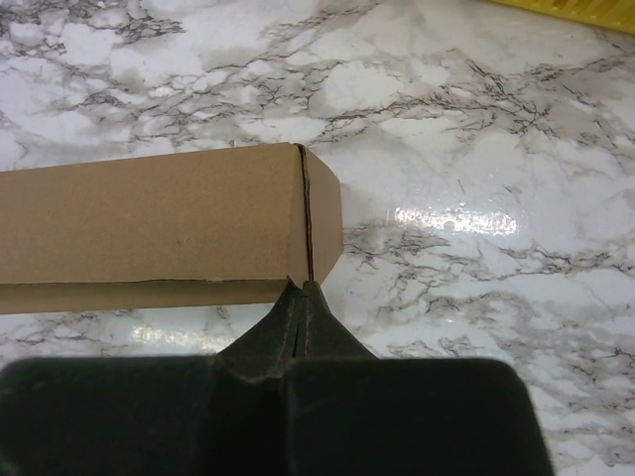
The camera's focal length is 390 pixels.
The lateral offset of the cardboard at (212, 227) from the gripper fingertips is 3.3 cm left.
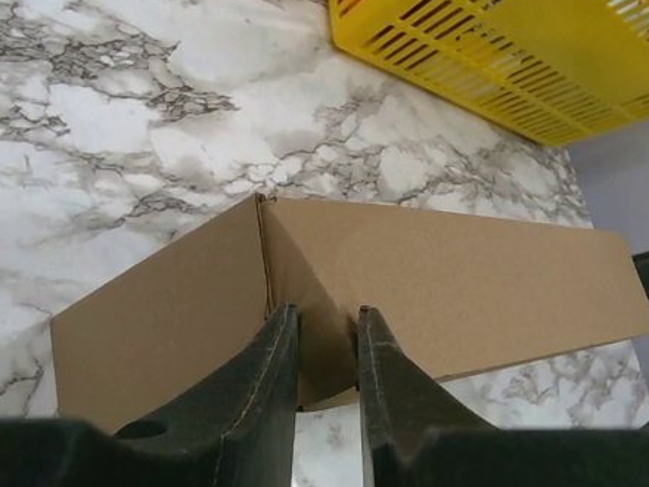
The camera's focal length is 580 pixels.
The lateral offset of the yellow basket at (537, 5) from the gripper fingertips is 15.1 cm right.
